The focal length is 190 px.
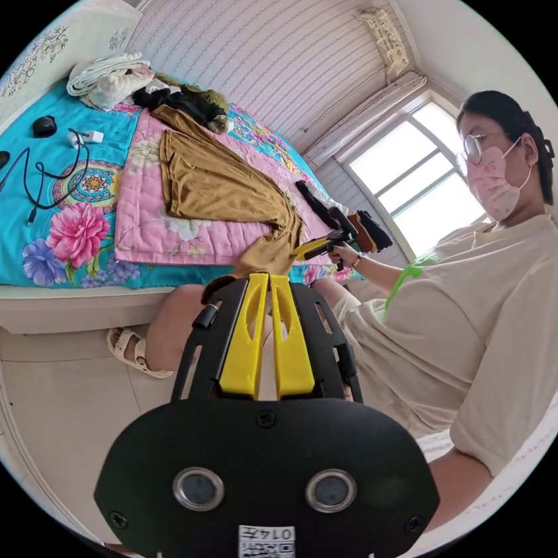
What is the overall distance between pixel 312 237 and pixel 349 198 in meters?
1.663

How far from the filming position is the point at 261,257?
500 millimetres

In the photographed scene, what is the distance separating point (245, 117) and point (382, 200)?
182.9 centimetres

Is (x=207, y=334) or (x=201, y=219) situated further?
(x=201, y=219)

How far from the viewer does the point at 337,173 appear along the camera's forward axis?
2.156 metres

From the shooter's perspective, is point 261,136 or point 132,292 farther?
point 261,136

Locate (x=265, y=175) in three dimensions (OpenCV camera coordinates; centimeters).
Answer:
(-6.1, -49.0, 80.2)

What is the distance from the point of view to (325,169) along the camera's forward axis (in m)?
2.246

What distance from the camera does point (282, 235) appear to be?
62.8 cm

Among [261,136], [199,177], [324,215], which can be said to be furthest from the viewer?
[261,136]

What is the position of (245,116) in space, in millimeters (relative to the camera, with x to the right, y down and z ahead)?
(-310, -1535, 1328)

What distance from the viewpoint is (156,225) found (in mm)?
304

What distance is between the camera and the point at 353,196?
6.760 ft

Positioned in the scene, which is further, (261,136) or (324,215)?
(261,136)

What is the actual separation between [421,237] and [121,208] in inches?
97.94

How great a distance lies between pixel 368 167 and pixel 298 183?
1.702 metres

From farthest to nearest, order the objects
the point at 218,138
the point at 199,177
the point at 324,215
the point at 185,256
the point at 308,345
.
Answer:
the point at 324,215 > the point at 218,138 > the point at 199,177 > the point at 185,256 > the point at 308,345

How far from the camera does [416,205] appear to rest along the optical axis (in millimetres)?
1743

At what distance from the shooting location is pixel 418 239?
1782mm

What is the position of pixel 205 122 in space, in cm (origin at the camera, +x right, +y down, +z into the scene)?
(-34.6, -73.9, 64.8)

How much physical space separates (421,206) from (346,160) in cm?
119.1

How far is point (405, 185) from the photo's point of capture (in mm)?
1792

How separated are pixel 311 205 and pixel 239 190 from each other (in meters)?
0.655
